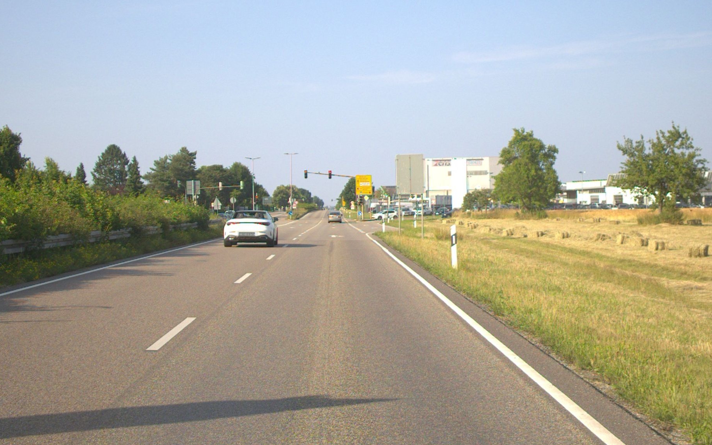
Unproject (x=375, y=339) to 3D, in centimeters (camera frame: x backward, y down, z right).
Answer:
(-1501, 131, 22)

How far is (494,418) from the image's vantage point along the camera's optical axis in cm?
952

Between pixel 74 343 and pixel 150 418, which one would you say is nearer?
pixel 150 418

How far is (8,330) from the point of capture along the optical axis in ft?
51.8

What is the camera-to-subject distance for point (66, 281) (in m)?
25.2

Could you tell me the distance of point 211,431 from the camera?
895 cm

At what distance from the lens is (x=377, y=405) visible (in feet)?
33.2

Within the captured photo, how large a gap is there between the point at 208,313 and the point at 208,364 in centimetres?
585

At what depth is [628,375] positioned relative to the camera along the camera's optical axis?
11.7m

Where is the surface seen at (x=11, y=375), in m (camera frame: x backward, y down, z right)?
(-11.71, 1.34, -3.03)

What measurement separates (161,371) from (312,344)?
9.00 ft

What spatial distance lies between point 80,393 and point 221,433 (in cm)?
211

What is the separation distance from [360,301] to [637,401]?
10.3 meters

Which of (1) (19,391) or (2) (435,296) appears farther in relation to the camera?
(2) (435,296)

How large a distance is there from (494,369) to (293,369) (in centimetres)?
189

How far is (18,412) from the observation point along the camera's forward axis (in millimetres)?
9683

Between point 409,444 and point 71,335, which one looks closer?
point 409,444

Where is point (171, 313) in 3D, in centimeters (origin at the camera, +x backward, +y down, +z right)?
(-1822, 124, -252)

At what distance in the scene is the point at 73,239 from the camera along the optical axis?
3285 cm

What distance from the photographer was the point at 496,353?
13.6 meters

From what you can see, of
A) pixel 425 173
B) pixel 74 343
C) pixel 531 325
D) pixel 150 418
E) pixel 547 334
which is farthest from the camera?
pixel 425 173

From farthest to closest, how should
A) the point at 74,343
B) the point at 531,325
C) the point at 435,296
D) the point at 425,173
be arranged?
1. the point at 425,173
2. the point at 435,296
3. the point at 531,325
4. the point at 74,343

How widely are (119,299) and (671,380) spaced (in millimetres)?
11242
